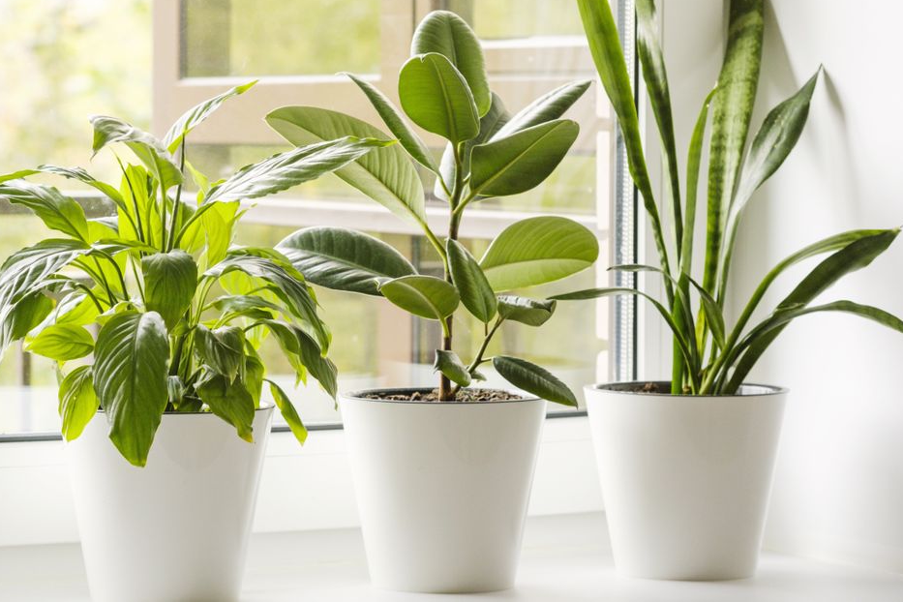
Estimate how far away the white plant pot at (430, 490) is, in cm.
217.3
